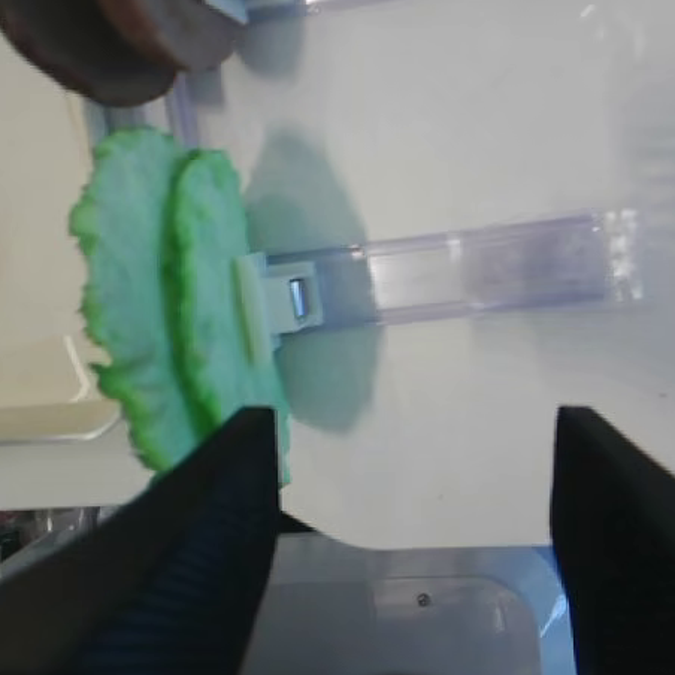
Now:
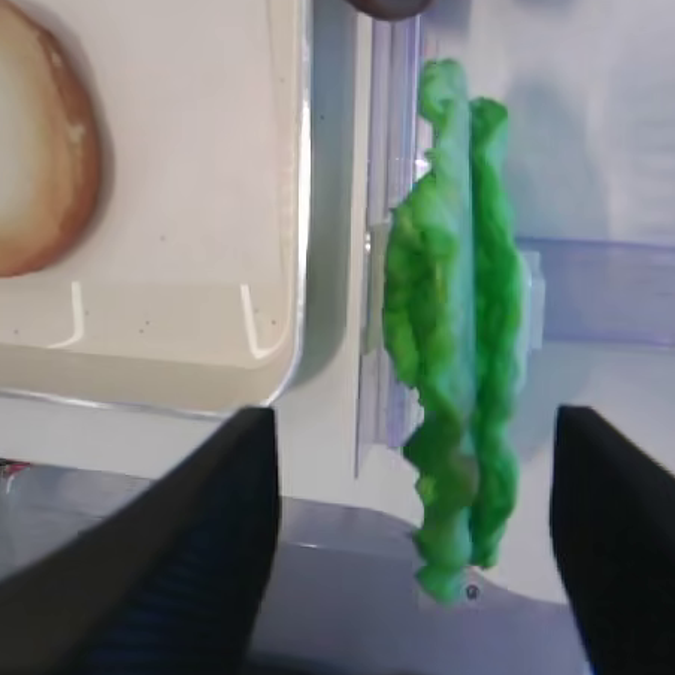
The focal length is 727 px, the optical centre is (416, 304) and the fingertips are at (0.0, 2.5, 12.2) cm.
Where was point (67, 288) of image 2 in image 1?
out of view
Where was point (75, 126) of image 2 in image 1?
out of view
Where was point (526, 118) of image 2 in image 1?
[282, 161]
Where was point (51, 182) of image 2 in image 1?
out of view
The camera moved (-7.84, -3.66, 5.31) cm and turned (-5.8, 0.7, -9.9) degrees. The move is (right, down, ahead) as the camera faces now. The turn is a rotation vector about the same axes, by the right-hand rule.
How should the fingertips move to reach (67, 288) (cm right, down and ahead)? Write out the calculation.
In image 1: out of view, so can't triangulate
Depth ~ 26.9 cm
Right of the camera = (x - centre x) * depth / focal length = (67 - 416) * 26.9 / 727 = -12.9 cm
Down from the camera = (y - centre y) * depth / focal length = (288 - 304) * 26.9 / 727 = -0.6 cm
Offset = (right, down, depth) - fingertips = (-12.9, -0.6, 26.9) - (0.0, 2.5, 12.2) = (-12.9, -3.1, 14.7) cm
Between the fingers? no
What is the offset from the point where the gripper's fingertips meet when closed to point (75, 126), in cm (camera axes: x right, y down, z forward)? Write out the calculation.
In image 1: out of view, so can't triangulate
Depth ~ 24.6 cm
Right of the camera = (x - centre x) * depth / focal length = (75 - 416) * 24.6 / 727 = -11.5 cm
Down from the camera = (y - centre y) * depth / focal length = (126 - 304) * 24.6 / 727 = -6.0 cm
Offset = (right, down, depth) - fingertips = (-11.5, -6.0, 24.6) - (0.0, 2.5, 12.2) = (-11.5, -8.5, 12.4) cm
Between the fingers? no
